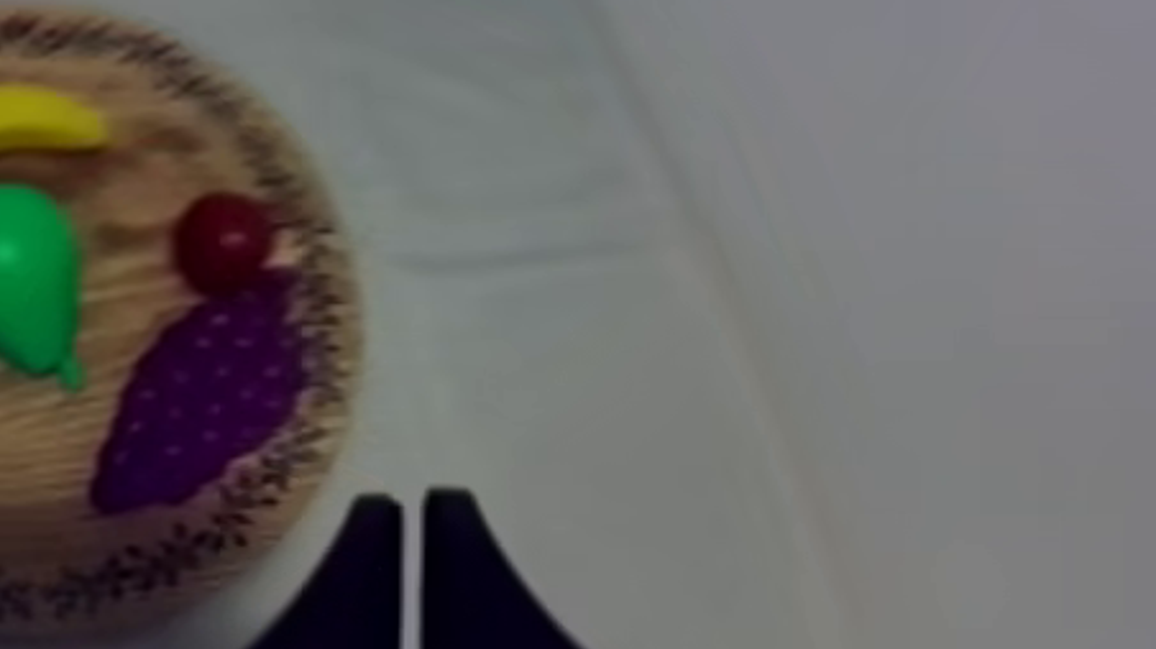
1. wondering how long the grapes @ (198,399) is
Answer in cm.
Estimated 11.7 centimeters.
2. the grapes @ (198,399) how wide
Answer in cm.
I'd put it at 5.9 centimeters.
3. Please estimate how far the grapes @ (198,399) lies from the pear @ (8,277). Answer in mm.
About 92 millimeters apart.
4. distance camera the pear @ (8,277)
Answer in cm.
That's 37.2 centimeters.
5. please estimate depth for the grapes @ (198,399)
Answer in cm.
It's roughly 38.9 centimeters from the lens.
